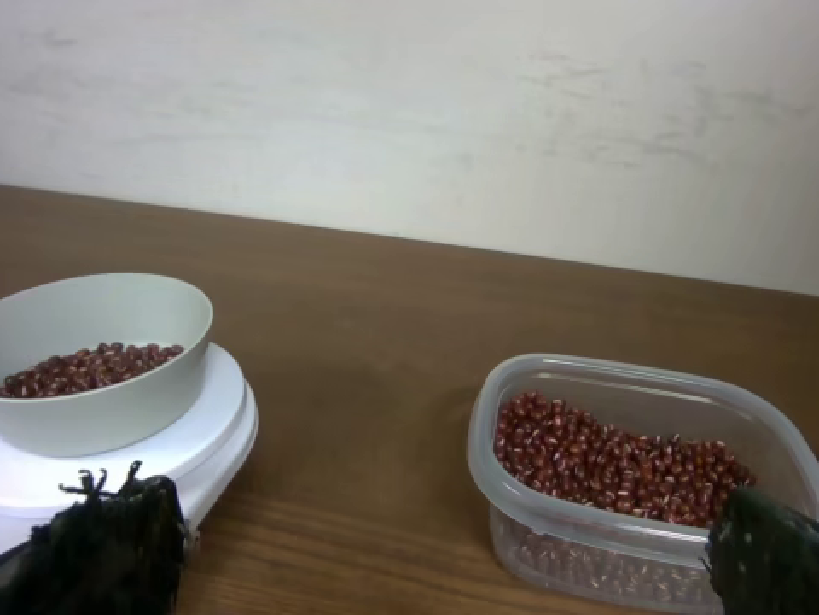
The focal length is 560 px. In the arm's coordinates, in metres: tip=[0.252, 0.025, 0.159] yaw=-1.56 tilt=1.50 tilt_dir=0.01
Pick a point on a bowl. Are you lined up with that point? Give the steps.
Bowl: pixel (132, 308)
Where the gripper would land if lowered vertically: below the picture
Gap right in the picture: about -0.192 m
Gap up in the picture: about 0.223 m
Picture right, in the arm's axes = (cos(yaw), sin(yaw)) = (cos(-1.56), sin(-1.56)) = (0.011, -1.000)
Picture up, in the arm's axes = (-sin(yaw), cos(yaw)) = (1.000, 0.011)
Move = gap right * picture right + gap up * picture up = -0.192 * (0.011, -1.000) + 0.223 * (1.000, 0.011) = (0.221, 0.194) m
New position = tip + move = (0.252, 0.025) + (0.221, 0.194) = (0.473, 0.219) m
Length of the move = sqrt(0.221^2 + 0.194^2) = 0.294 m
Lined up (within 0.02 m)? 0.294 >= 0.02, so no
